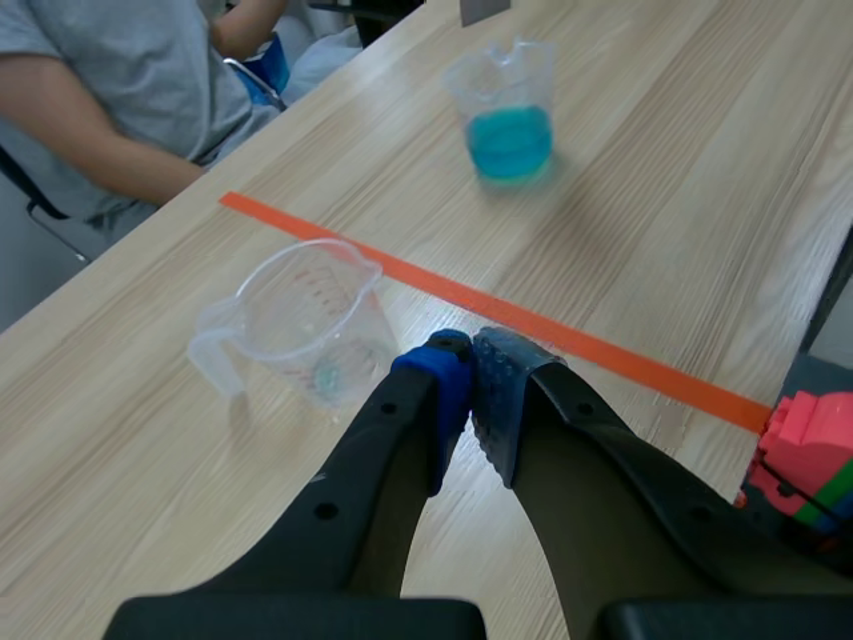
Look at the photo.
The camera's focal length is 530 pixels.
(1) Jaw opening for the blue liquid?
A) 4.7 cm B) 7.2 cm
Solution: B)
(2) What's the camera depth reading for the blue liquid?
A) 28.3 cm B) 18.2 cm C) 44.2 cm D) 11.7 cm
Solution: C)
